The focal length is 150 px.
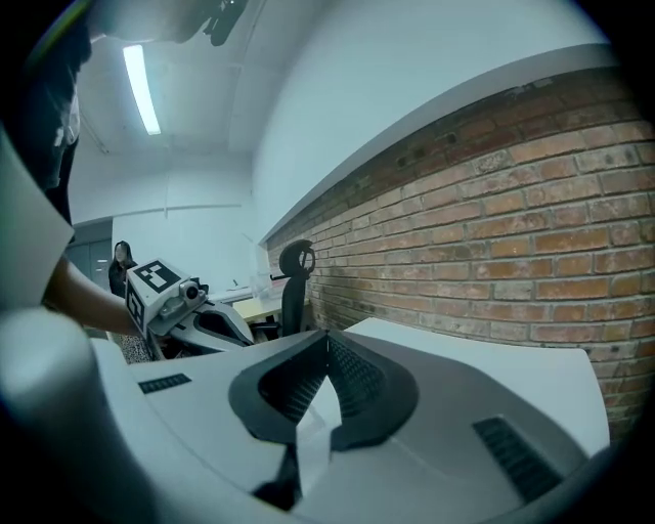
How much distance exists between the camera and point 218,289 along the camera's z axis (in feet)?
6.782

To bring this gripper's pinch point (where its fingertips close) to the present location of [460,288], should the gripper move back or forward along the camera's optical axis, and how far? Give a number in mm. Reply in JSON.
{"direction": "forward", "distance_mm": 269}

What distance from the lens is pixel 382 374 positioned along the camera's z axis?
0.176 feet

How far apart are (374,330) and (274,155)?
1.559 metres

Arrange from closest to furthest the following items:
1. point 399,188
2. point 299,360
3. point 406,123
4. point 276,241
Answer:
point 299,360, point 406,123, point 399,188, point 276,241

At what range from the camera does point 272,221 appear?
141.8 centimetres

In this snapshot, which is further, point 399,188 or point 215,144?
point 215,144

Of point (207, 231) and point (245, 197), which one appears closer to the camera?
point (207, 231)

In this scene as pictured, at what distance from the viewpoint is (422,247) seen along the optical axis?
1.545 feet

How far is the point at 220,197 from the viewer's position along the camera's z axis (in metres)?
2.109

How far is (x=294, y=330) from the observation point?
2.040ft

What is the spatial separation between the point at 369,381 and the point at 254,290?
57.51 inches

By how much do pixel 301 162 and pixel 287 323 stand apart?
2.860ft

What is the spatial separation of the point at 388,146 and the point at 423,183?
0.183 meters

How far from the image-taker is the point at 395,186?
0.522 meters

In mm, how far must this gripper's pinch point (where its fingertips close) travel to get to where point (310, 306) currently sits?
1200

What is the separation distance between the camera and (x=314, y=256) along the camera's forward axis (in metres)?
0.759

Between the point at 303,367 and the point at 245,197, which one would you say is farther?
the point at 245,197

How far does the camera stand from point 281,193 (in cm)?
113.3

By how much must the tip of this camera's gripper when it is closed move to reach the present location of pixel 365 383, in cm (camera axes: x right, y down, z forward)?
(2.5, 0.8, -4.5)

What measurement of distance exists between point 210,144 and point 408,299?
331.2cm

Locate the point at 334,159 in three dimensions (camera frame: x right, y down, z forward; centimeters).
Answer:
(2.6, -40.8, 58.5)

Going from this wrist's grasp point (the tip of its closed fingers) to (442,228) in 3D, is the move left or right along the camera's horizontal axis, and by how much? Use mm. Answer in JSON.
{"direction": "right", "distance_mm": 358}

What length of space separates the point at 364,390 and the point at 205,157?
10.758 feet

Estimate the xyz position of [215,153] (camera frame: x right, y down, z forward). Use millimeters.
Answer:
(-1922, -1775, 2009)

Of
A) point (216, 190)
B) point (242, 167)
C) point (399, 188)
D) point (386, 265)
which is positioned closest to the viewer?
point (399, 188)

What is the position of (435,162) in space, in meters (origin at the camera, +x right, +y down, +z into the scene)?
(0.338, -0.297, 0.385)
